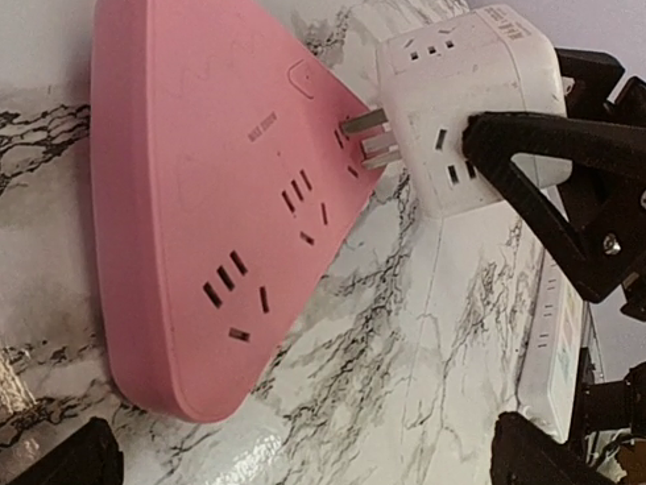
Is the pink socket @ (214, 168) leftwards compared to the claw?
yes
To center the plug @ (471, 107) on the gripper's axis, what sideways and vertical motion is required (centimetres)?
right 5.1 cm, up 6.4 cm
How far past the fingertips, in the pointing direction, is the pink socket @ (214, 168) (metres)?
approximately 0.047 m
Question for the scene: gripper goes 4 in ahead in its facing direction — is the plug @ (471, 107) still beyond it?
no
